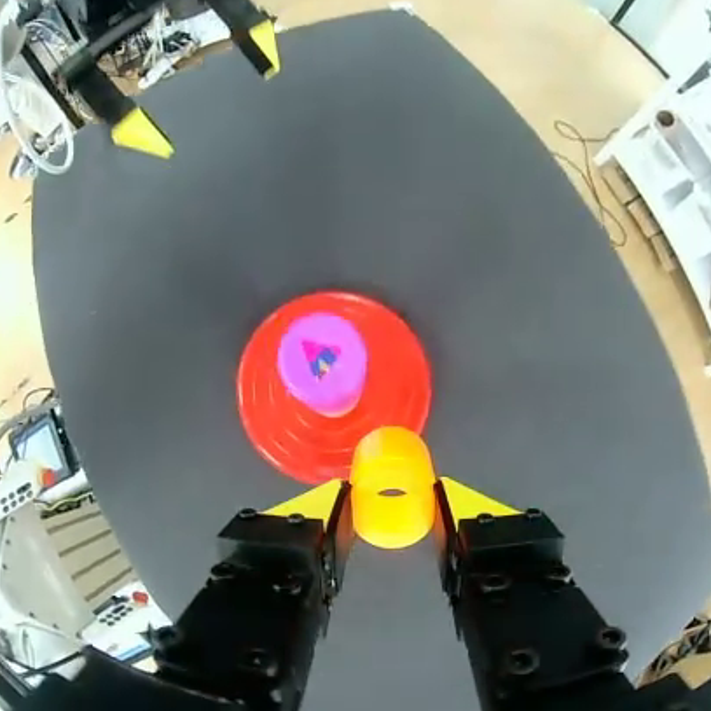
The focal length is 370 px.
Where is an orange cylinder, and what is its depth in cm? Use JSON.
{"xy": [390, 486], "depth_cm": 9.5}
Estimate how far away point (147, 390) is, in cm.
29.5
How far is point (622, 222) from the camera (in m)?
1.32
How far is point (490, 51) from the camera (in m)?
1.40
